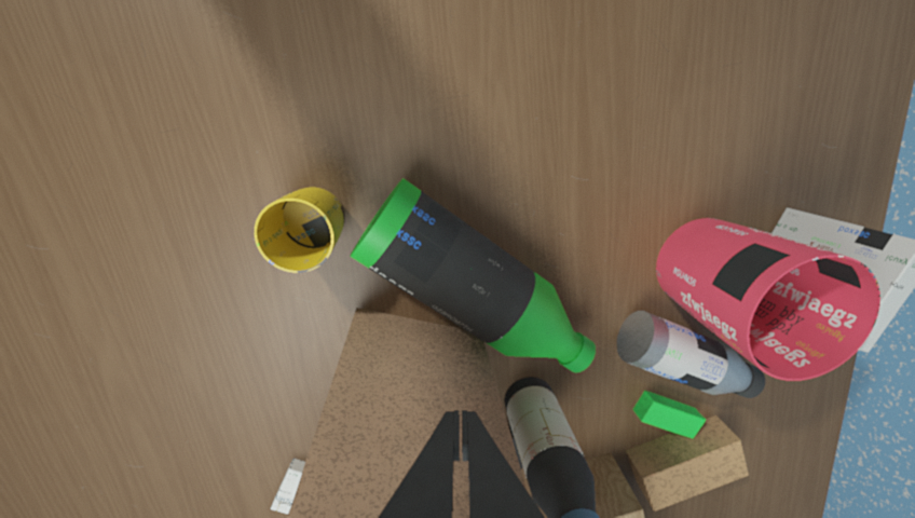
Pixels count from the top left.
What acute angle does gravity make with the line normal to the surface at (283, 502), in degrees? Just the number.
1
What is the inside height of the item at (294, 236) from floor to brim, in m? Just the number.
0.053
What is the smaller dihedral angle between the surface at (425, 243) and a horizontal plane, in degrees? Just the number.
20
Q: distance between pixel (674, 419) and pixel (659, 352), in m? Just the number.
0.103
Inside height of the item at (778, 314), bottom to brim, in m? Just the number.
0.107
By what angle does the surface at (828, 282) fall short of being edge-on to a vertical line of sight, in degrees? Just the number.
1
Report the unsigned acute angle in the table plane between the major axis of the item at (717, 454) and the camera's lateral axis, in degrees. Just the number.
22
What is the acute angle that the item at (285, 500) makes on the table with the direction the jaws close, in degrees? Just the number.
63
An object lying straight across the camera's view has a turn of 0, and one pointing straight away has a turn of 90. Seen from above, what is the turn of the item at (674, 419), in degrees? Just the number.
23
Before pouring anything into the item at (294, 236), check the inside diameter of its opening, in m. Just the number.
0.047
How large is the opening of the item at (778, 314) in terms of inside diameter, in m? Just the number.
0.083
